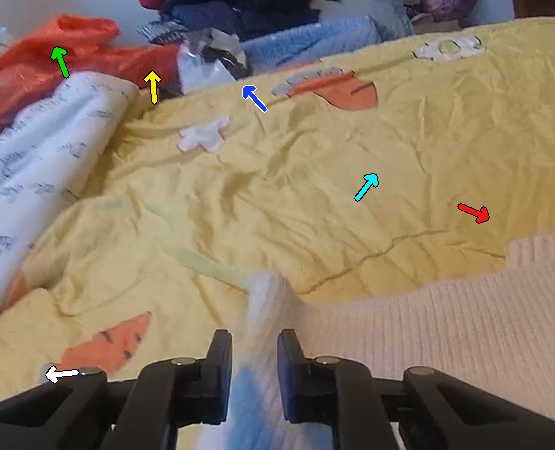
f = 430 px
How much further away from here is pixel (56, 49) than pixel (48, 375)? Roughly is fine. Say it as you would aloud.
Forty-seven centimetres.
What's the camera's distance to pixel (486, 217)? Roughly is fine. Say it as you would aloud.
Twenty-five centimetres.
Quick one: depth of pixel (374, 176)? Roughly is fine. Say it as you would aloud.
Thirty-one centimetres.
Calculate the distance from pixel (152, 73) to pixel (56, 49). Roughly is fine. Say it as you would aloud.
Twenty-one centimetres.
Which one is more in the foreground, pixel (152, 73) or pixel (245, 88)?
Pixel (245, 88).
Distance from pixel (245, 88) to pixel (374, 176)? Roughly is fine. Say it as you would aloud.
Thirty-three centimetres.
